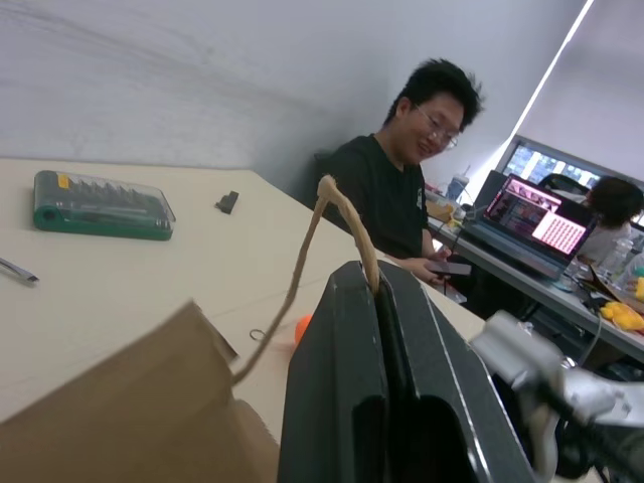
Measured from the camera, the surface at <104, 190> is 52.6 cm away.
Depth comparison of the surface at <170, 47> and the surface at <67, 23>: the farther is the surface at <170, 47>.
In camera coordinates, the surface at <38, 20> has a depth of 54.2 cm.
The distance separating the surface at <170, 47> and the surface at <104, 190> is roughly 33.6 cm.
The real-world distance between the surface at <124, 66> and the surface at <38, 20> is approximately 13.2 cm.
The distance from the camera to the surface at <500, 187> comes out to 142.4 cm.
